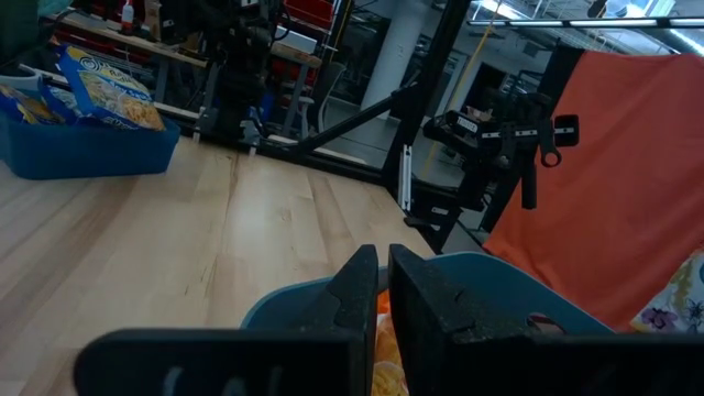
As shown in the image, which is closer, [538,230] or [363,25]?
[538,230]

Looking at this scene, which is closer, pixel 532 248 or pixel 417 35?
pixel 532 248

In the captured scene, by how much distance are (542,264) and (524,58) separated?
3.008 meters

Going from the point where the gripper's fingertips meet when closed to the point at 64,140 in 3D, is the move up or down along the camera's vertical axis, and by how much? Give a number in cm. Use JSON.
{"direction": "up", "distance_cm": 8.8}

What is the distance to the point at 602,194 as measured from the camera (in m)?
2.510

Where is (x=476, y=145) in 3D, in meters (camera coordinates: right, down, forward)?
(0.302, -0.138, 0.877)

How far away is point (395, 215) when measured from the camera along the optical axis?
0.722 metres

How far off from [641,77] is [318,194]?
2869 millimetres

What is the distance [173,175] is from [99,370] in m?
0.553

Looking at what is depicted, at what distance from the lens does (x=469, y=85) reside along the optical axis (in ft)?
15.469

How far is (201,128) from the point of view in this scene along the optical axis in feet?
2.329

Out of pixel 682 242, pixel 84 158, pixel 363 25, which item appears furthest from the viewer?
pixel 363 25

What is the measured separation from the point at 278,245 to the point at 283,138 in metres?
0.451

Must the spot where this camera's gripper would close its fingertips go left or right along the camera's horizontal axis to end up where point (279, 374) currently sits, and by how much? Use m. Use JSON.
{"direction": "left", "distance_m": 0.017}

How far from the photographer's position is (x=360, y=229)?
598 mm

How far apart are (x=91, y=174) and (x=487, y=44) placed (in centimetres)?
504.1

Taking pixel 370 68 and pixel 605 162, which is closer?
pixel 605 162

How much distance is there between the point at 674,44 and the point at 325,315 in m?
4.758

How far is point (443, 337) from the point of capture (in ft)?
0.199

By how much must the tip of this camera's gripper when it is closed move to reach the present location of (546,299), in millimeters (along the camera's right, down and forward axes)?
(157, 67, 199)

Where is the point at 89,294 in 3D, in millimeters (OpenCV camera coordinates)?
(-216, 76, 288)

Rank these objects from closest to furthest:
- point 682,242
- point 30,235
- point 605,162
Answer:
1. point 30,235
2. point 682,242
3. point 605,162

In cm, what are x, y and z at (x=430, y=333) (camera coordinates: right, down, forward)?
(1.5, 2.5, 6.8)

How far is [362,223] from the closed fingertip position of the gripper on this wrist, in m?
0.512

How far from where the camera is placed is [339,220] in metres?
0.601

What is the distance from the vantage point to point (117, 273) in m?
0.319

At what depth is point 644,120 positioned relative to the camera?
2.379m
